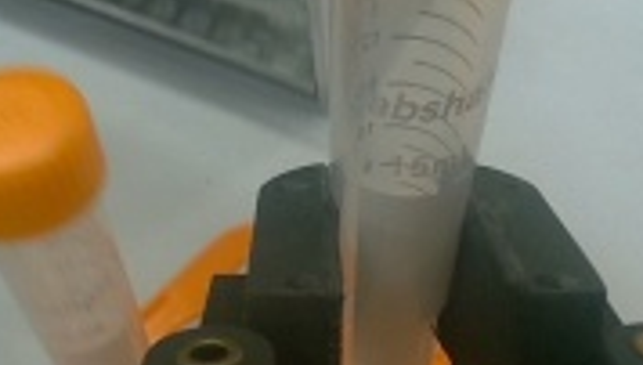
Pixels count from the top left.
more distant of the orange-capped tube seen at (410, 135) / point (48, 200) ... point (48, 200)
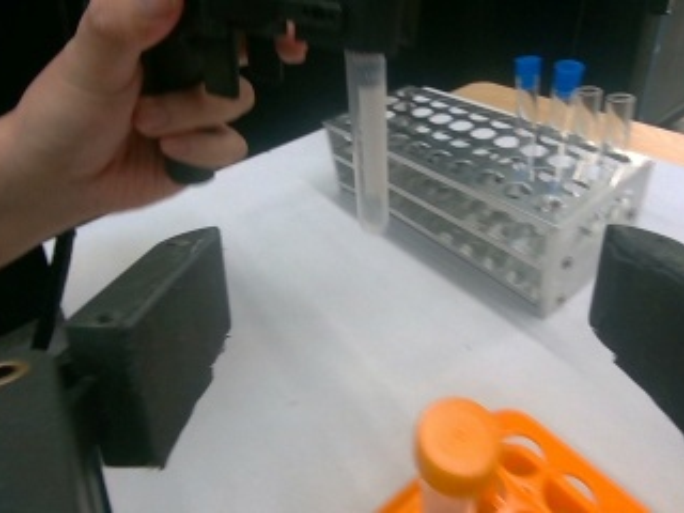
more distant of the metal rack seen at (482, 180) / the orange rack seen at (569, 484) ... metal rack
